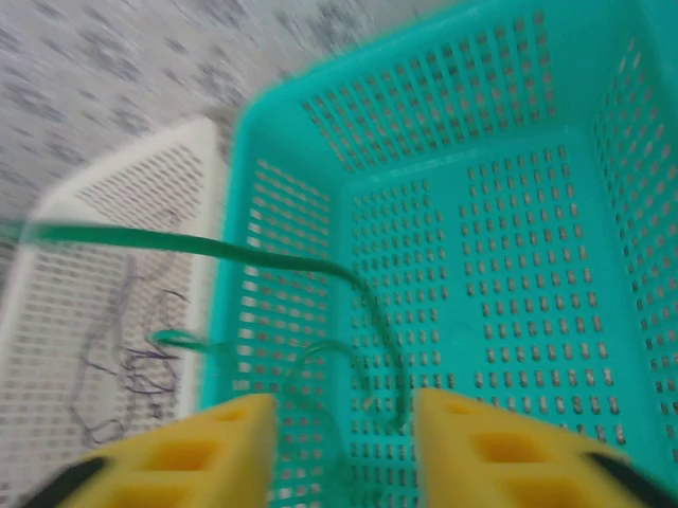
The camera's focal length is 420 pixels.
On the horizontal axis of the image, the white basket at (95, 200) is positioned relative to the gripper on the left.
The translation of the white basket at (95, 200) that puts it where the teal basket at (350, 79) is, in camera coordinates, is 27 centimeters right, 6 centimeters up and 15 centimeters back.
